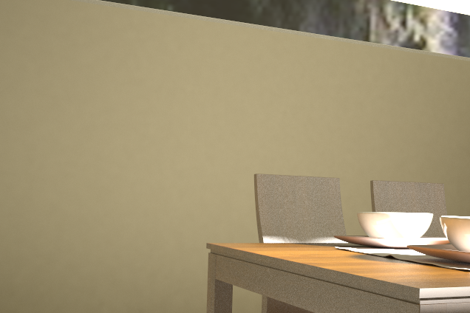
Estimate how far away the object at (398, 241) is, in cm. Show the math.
Edges: (340, 240), (448, 241)
Actual size ~ 33.7 cm
Size in pixels = sqrt((448 - 340)**2 + (241 - 240)**2) = 108 px
Focal length ~ 660 px
Distance = focal length * actual size / size in pixels = 660 * 33.7 / 108 = 205.9 cm
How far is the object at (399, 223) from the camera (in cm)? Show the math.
Edges: (359, 222), (431, 222)
Actual size ~ 22.6 cm
Size in pixels = 431 - 359 = 72 px
Distance = focal length * actual size / size in pixels = 660 * 22.6 / 72 = 207.2 cm
